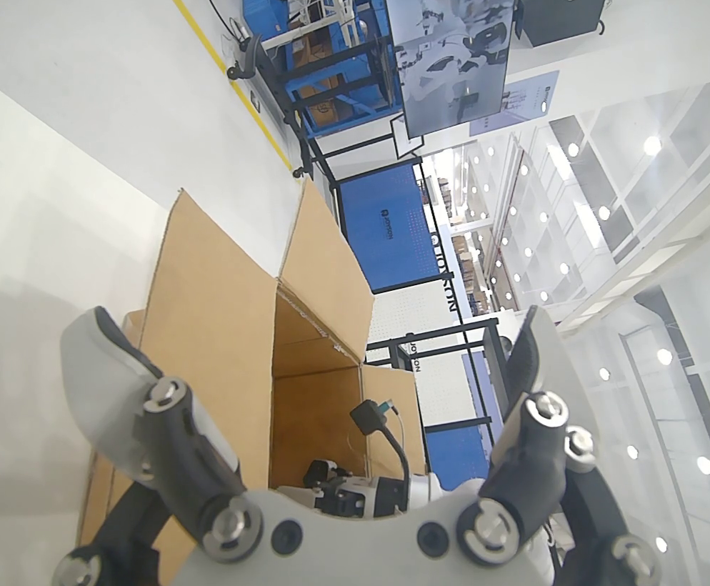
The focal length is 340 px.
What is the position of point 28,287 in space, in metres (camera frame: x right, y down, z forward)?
(-0.246, -0.004, 0.249)

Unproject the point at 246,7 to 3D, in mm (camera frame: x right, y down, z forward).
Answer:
(-848, -2232, 2603)

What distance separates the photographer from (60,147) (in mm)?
297

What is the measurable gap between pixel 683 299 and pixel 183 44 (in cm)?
578.1

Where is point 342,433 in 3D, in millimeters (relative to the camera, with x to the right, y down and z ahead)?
(-19, 216, 522)

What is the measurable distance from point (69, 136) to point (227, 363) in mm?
1229

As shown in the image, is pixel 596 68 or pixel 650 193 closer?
pixel 596 68

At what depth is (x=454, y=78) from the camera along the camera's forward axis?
2.50 m

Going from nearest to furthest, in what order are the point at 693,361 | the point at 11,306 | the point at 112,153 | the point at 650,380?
the point at 11,306, the point at 112,153, the point at 693,361, the point at 650,380

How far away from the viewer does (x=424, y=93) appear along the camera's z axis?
258.9 centimetres

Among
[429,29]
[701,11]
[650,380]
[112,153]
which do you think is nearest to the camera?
[112,153]

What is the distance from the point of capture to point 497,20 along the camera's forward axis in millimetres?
2144

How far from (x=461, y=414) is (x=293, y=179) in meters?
2.48

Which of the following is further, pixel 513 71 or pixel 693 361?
pixel 693 361

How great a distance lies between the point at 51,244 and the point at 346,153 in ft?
12.28

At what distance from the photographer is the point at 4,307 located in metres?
0.23

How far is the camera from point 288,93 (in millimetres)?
2764

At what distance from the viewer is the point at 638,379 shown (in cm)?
469.5

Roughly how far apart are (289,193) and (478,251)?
379.3 cm

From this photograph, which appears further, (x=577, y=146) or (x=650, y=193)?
(x=577, y=146)

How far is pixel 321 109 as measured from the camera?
122.99 inches

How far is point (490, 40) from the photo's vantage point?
226.3 centimetres

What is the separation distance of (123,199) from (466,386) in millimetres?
3074
